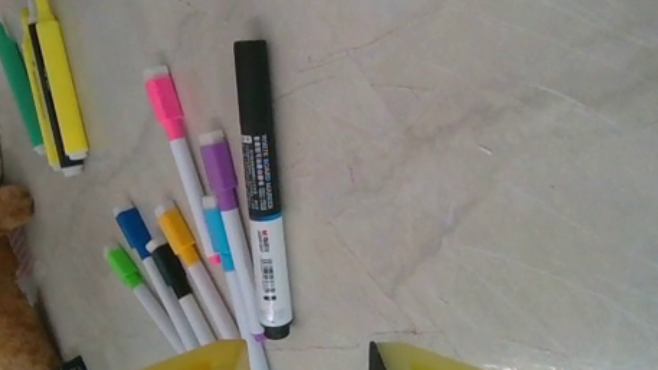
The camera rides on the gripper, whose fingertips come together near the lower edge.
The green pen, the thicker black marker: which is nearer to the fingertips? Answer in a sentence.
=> The fingertips lie closer to one of the green pen and the thicker black marker: the thicker black marker.
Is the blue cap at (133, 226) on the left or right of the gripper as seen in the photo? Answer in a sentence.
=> With respect to the fingers, the blue cap at (133, 226) is located on the left.
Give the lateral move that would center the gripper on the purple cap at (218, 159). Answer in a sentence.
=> In the left-right direction, the purple cap at (218, 159) is displaced from the claw by 44 mm to the left.
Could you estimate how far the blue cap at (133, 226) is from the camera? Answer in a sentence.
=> Looking through the camera, the blue cap at (133, 226) is about 370 mm away.
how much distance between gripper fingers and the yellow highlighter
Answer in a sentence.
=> The gap from the gripper tips to the yellow highlighter is around 360 mm.
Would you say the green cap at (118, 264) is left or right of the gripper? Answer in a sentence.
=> In this image, the green cap at (118, 264) sits on the gripper's left.
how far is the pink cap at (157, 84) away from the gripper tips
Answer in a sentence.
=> The Euclidean distance from the gripper fingertips to the pink cap at (157, 84) is 240 mm.
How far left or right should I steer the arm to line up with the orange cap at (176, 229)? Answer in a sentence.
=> The horizontal offset in the image from the tool tip to the orange cap at (176, 229) is 76 mm to the left.
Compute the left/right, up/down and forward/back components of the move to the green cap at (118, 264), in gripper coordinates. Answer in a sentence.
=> The gripper should go 132 mm to the left, 172 mm down and 255 mm forward.
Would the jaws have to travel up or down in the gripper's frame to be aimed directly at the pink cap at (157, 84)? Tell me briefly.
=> Shift down.
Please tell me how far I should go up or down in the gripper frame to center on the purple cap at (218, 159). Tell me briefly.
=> Move 55 mm down.
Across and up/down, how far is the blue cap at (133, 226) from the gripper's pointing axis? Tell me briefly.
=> Shift 113 mm to the left and 133 mm down.
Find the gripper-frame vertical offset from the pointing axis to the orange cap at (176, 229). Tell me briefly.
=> Move the gripper 114 mm down.
